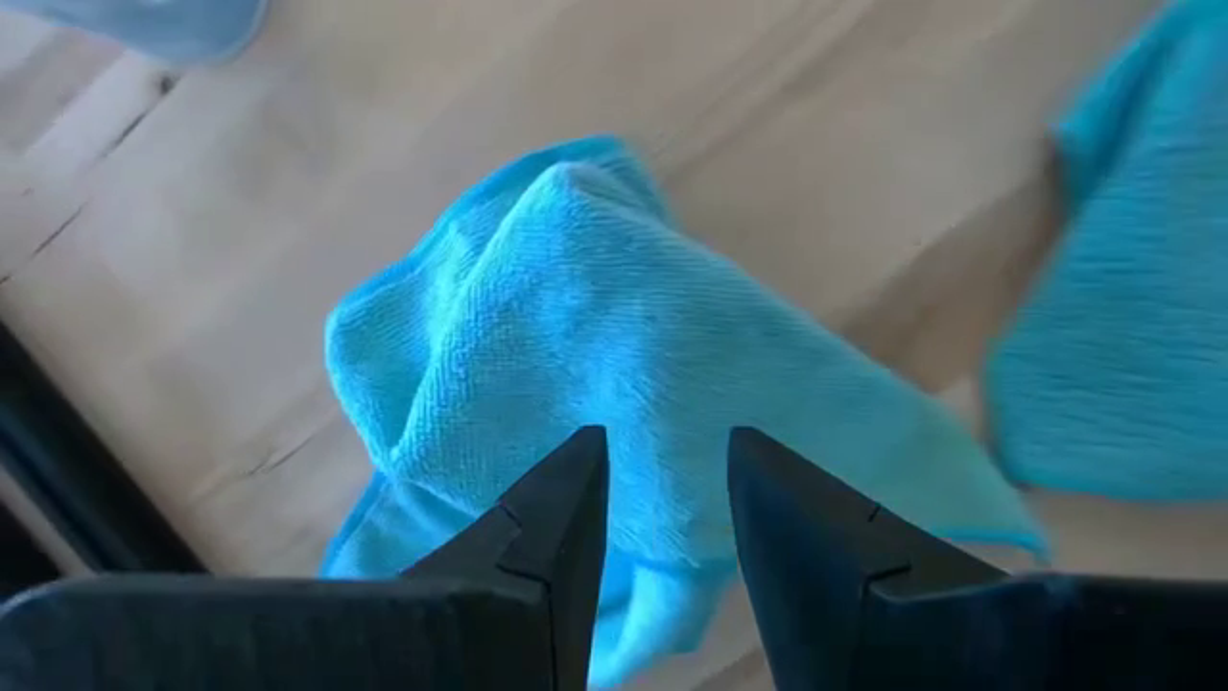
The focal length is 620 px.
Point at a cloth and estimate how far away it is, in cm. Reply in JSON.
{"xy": [1106, 377], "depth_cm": 18.7}
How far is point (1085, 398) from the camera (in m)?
0.190
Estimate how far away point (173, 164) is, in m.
0.226
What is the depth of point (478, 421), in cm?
16.9
